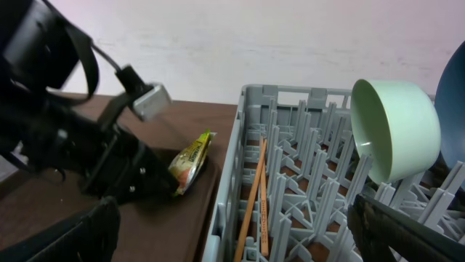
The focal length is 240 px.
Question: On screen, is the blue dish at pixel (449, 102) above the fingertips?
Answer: yes

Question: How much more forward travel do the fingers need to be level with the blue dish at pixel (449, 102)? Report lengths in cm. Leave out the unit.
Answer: 21.4

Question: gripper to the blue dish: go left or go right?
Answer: right

